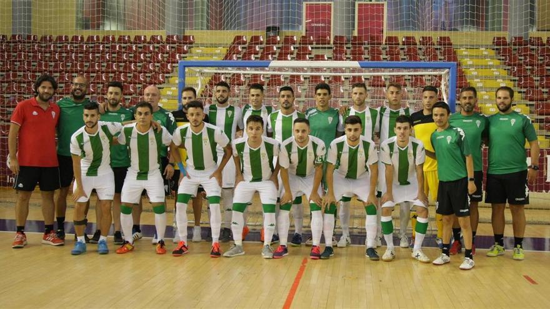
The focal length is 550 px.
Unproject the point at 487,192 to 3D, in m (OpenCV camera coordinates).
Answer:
(2.45, 0.44, 6.36)

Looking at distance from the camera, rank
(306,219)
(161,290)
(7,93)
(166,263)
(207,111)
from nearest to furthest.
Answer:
1. (161,290)
2. (166,263)
3. (207,111)
4. (306,219)
5. (7,93)

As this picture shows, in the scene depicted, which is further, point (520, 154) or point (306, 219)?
point (306, 219)

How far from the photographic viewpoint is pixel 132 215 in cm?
706

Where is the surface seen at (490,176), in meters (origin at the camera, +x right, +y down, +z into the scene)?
(2.47, 0.25, 6.33)

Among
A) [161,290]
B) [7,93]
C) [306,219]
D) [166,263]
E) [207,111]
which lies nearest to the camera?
[161,290]

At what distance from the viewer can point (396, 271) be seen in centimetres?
553

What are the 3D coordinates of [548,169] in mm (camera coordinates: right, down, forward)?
(5358, 294, 10805)

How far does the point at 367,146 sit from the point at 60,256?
11.8 feet

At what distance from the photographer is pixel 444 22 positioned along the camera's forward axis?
17.0 metres

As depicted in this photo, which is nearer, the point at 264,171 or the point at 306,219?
the point at 264,171

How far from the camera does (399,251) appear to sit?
6617mm

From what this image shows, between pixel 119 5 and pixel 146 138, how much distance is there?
1364 cm

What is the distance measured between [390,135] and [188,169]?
2.52 m

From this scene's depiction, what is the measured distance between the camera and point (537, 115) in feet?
43.7

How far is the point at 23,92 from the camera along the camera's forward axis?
15.1 metres

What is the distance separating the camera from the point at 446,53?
1538 centimetres

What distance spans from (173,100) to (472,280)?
34.2 feet

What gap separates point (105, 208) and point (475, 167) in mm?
4235

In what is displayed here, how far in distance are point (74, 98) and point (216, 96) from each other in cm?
174

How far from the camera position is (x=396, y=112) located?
685 centimetres

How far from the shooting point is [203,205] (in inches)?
411
